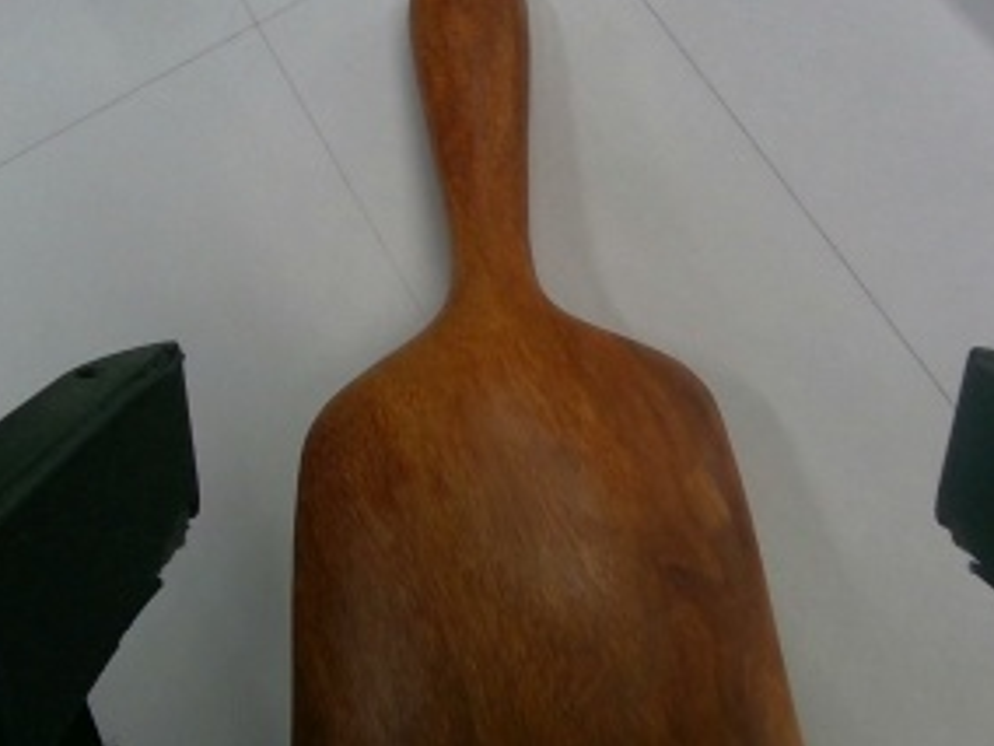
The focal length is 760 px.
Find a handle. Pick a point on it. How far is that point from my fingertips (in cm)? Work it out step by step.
Where the fingertips would meet: pixel (551, 390), depth ≈ 11.2 cm
Handle: pixel (470, 33), depth ≈ 18.0 cm
Ahead = object depth − fingertip depth = 18.0 − 11.2 = 6.8 cm
Right of the fingertips ≈ -1.4 cm
Down from the fingertips ≈ -8.0 cm
Straight-line distance = √(ahead² + right² + down²) = √(6.8² + (-1.4)² + (-8.0)²) = 10.6 cm
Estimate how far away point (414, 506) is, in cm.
13.2
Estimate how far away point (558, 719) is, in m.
0.12
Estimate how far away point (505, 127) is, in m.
0.17
